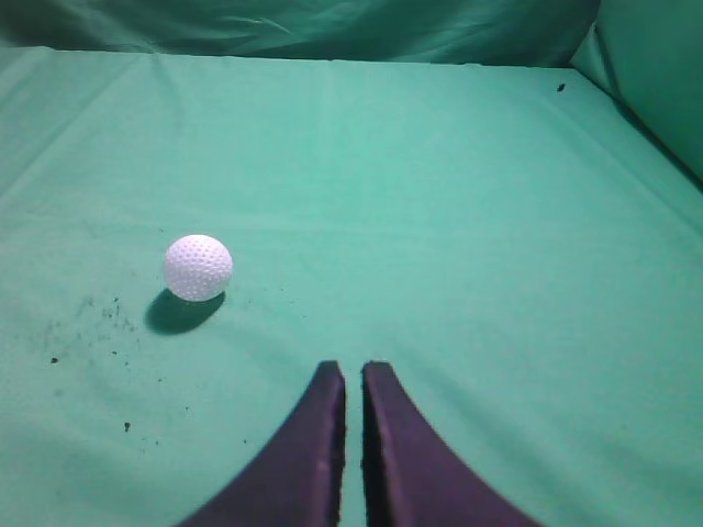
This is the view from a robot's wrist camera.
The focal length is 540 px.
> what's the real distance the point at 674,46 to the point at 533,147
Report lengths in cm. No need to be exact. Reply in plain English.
Best guess: 18 cm.
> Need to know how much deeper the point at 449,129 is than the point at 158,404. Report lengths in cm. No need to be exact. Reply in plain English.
About 26 cm.
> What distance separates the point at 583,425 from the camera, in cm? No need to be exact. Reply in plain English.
Maybe 27 cm.
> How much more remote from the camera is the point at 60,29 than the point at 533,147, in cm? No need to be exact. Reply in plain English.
Just about 29 cm.
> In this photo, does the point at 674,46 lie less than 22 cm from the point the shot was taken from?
no
